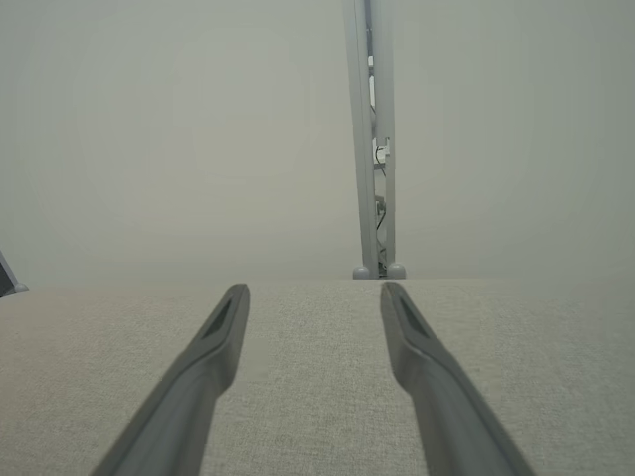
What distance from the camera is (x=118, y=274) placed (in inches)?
31.34

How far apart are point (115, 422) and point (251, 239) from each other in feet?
1.641

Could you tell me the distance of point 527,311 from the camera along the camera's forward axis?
312 millimetres

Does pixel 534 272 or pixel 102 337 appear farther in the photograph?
pixel 534 272

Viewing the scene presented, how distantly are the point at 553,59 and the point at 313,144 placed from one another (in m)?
0.392

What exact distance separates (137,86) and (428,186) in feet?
1.883

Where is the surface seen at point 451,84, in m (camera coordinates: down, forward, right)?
(-0.245, 0.548, 0.214)

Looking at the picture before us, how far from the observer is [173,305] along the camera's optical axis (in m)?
0.393

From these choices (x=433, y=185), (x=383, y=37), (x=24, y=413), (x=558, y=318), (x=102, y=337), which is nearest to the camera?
(x=24, y=413)

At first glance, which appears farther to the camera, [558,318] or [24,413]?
[558,318]

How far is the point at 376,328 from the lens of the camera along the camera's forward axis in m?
0.301

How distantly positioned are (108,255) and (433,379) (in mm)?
889

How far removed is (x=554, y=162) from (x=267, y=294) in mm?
524

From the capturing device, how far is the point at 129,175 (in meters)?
0.692

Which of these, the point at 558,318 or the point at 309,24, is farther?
the point at 309,24

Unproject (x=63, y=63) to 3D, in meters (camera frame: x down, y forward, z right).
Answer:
(-0.334, 0.622, -0.484)

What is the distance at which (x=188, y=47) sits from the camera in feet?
1.918

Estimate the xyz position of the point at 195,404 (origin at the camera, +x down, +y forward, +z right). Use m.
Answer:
(0.035, 0.066, -0.026)

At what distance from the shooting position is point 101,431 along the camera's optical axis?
218 mm

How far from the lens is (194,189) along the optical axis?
683 mm

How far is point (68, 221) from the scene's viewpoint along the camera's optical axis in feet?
2.483

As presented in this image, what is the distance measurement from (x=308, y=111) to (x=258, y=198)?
0.628 feet

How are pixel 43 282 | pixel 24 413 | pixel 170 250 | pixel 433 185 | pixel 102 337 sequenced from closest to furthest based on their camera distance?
pixel 24 413 < pixel 102 337 < pixel 433 185 < pixel 170 250 < pixel 43 282
